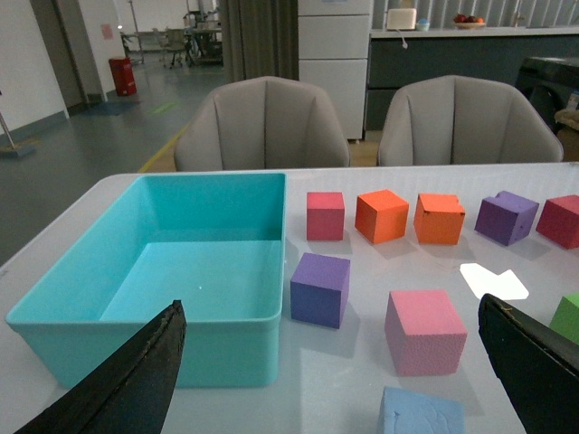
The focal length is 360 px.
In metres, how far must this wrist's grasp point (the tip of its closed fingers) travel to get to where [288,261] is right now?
0.45

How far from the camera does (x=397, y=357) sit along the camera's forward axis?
1.198ft

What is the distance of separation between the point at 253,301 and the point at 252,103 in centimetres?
72.5

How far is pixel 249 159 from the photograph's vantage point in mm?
1059

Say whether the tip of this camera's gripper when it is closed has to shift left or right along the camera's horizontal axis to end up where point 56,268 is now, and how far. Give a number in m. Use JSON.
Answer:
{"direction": "left", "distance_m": 0.248}

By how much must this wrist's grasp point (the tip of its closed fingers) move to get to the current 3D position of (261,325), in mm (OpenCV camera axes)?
(-32, 64, 199)

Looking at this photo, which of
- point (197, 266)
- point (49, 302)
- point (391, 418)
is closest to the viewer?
point (391, 418)

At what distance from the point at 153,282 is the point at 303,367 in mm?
250

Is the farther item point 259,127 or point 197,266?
point 259,127

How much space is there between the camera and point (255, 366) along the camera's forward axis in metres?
0.34

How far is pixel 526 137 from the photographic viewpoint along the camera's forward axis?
941mm

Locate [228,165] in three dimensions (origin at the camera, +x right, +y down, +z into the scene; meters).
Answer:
(-0.178, -0.165, 1.057)

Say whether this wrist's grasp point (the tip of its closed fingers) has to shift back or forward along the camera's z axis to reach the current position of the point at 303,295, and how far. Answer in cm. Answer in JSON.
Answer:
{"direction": "forward", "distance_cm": 30.8}

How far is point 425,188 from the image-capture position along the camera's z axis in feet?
2.51

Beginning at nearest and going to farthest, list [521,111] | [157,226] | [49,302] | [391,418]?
[391,418], [49,302], [157,226], [521,111]

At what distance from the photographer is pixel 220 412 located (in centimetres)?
33.8

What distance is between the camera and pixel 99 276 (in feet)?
1.47

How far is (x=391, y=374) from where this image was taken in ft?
1.21

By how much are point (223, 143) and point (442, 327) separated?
33.34 inches

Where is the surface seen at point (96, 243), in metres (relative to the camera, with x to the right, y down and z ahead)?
(-0.238, 0.027, 0.443)

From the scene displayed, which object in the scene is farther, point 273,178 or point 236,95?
point 236,95

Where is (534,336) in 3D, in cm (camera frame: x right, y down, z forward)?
(5.4, 2.5, 7.9)

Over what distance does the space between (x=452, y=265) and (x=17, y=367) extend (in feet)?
1.84

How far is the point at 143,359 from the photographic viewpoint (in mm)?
76

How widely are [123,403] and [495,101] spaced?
1148 mm
